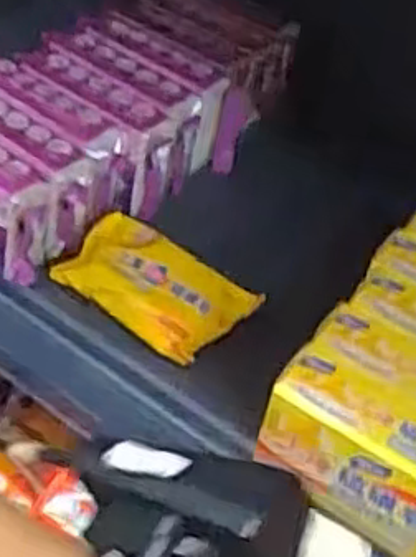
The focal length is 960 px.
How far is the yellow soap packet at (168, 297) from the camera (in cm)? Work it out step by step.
Edges: (81, 241), (228, 332)
Physical span ≈ 10.3 cm
Apparent span = sqrt((228 - 81)^2 + (332 - 241)^2) = 173 px
Depth = focal length * physical span / apparent span = 960 * 10.3 / 173 = 57.2 cm
